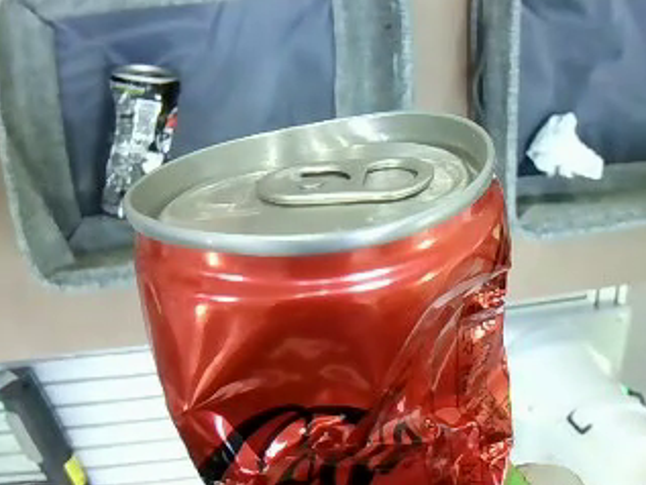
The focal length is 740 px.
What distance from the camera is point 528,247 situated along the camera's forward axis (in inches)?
26.48

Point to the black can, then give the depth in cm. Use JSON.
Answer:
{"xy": [137, 137], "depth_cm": 51.6}

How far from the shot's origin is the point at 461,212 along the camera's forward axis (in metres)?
0.092

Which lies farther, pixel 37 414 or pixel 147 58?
pixel 37 414

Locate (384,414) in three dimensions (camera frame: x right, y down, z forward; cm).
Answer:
(0.8, 2.3, 9.6)

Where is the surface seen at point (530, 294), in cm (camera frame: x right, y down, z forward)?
(20.0, 5.0, 69.2)

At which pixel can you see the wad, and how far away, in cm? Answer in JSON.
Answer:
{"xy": [565, 147], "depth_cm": 60.4}

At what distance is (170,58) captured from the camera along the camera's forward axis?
53.9 cm

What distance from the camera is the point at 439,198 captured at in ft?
0.306

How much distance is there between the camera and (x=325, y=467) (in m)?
0.097

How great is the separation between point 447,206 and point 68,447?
2.582 feet

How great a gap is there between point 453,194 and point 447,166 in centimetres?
2.0

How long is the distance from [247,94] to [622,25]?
1.107ft

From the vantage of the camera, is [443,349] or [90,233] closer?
[443,349]

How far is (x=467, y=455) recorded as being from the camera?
0.106 metres

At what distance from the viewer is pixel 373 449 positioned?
0.097m

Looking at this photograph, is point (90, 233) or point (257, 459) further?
point (90, 233)

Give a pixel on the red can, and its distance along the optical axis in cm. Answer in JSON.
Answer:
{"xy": [341, 378], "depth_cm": 9.2}

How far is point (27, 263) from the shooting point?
0.489m

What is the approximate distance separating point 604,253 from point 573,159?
13.6 cm
